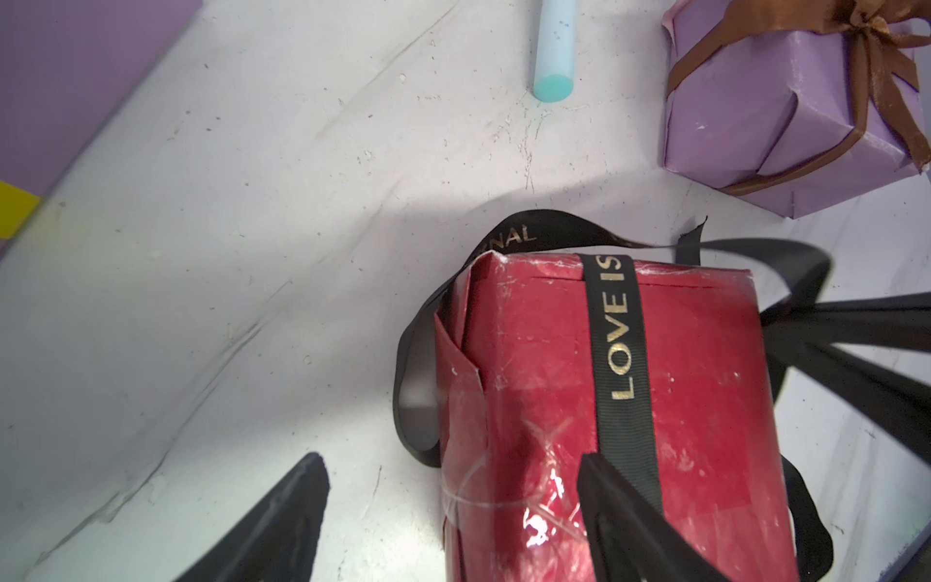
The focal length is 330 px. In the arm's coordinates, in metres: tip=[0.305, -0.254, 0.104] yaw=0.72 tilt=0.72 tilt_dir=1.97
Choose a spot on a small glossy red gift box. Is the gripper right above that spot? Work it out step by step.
Small glossy red gift box: at (519, 427)
Going straight down, the gripper lands at: (416, 421)
Error right in the image ≈ 0.024 m
Error up in the image ≈ 0.009 m
Image right, in the arm's axes = (cos(yaw), sin(yaw)) = (cos(0.72), sin(0.72)) = (0.752, 0.659)
Image up, in the arm's axes = (-sin(yaw), cos(yaw)) = (-0.659, 0.752)
Move = error right × image right + error up × image up = 0.024 × (0.752, 0.659) + 0.009 × (-0.659, 0.752) = (0.012, 0.023) m
Target = tip + move = (0.305, -0.254) + (0.012, 0.023) = (0.317, -0.231) m
Length of the move = √(0.012² + 0.023²) = 0.026 m
Lined up (within 0.02 m)? 0.026 ≥ 0.02, so no
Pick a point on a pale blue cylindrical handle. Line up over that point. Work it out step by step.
Pale blue cylindrical handle: at (554, 73)
Going straight down, the gripper lands at: (416, 421)
Error right in the image ≈ 0.079 m
Error up in the image ≈ 0.196 m
Image right, in the arm's axes = (cos(yaw), sin(yaw)) = (cos(0.72), sin(0.72)) = (0.752, 0.659)
Image up, in the arm's axes = (-sin(yaw), cos(yaw)) = (-0.659, 0.752)
Move = error right × image right + error up × image up = 0.079 × (0.752, 0.659) + 0.196 × (-0.659, 0.752) = (-0.070, 0.199) m
Target = tip + move = (0.305, -0.254) + (-0.070, 0.199) = (0.235, -0.055) m
Length of the move = √((-0.070)² + 0.199²) = 0.211 m
Already lined up (within 0.02 m)? 0.211 ≥ 0.02, so no
